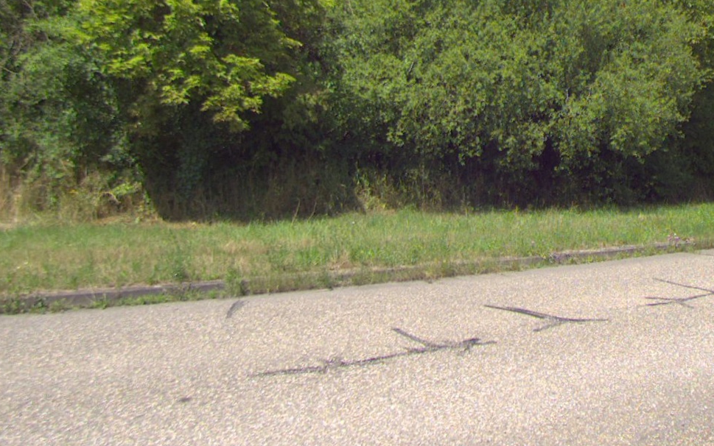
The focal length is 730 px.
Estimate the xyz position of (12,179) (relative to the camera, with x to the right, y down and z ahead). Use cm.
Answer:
(-589, -78, 1363)

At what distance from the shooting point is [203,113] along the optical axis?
13.8 m

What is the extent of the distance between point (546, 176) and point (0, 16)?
1248 centimetres

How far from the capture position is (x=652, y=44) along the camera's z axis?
14.3 meters

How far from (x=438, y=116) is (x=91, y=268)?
7.66m

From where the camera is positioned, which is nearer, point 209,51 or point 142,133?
point 209,51

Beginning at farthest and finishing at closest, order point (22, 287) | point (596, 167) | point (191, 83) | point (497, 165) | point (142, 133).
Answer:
point (596, 167), point (497, 165), point (142, 133), point (191, 83), point (22, 287)

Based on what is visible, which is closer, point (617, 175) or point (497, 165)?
point (497, 165)

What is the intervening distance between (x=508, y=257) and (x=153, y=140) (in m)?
8.25

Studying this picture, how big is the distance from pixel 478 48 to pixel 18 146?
27.7 feet

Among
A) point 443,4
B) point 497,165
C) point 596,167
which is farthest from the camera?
point 596,167

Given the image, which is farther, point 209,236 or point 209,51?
point 209,51

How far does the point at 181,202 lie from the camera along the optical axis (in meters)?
14.1

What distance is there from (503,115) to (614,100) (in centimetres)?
214

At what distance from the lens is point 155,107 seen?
14.1m

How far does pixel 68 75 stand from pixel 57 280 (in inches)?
291

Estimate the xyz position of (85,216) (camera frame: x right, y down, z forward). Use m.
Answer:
(-4.59, -0.14, 13.41)

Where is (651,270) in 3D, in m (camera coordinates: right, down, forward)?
(3.58, 0.57, 8.59)

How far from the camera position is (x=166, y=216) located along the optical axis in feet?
45.1

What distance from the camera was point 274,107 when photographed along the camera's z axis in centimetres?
1463

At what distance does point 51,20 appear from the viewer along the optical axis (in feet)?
43.2

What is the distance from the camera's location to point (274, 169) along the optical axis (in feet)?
52.7

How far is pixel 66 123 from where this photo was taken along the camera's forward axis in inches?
539
